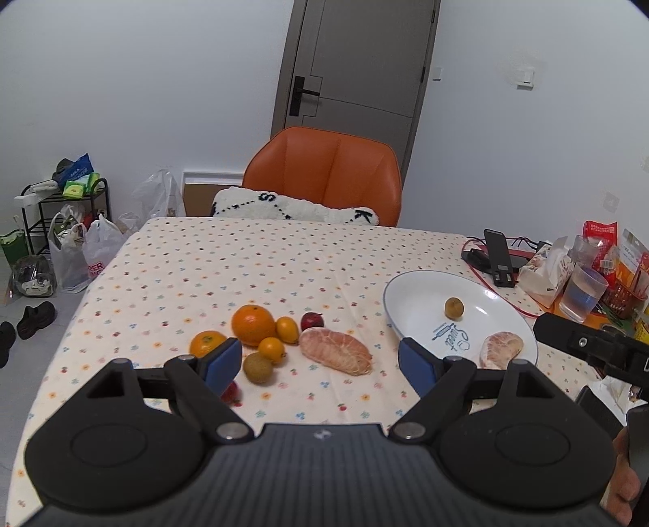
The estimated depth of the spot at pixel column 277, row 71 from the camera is 139.9 centimetres.
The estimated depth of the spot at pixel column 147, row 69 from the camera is 119.4 centimetres.
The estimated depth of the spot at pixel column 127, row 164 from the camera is 144.8 centimetres.
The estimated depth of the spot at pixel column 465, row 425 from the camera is 5.7 centimetres.
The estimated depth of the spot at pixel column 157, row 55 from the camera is 116.7 centimetres.
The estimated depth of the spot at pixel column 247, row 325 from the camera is 27.5 centimetres.
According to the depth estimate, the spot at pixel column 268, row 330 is 28.1 centimetres from the camera.
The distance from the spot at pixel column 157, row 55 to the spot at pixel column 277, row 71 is 70.9 centimetres.
